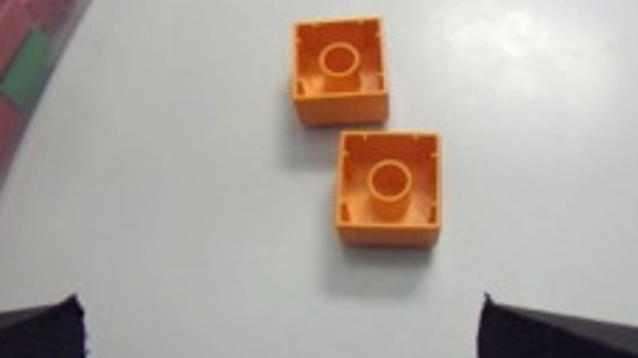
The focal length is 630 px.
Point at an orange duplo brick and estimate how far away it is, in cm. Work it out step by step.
Position in the image: (390, 160)
Edge pixels: (387, 132), (387, 244)
Apparent size = 244 − 132 = 112 px
Physical size ≈ 3.6 cm
Distance from the camera = focal length × physical size / apparent size = 630 × 3.6 / 112 = 20.2 cm
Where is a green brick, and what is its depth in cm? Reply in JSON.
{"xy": [20, 85], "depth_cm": 23.7}
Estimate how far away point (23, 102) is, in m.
0.241
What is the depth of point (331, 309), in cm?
20.0
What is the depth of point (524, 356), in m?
0.095
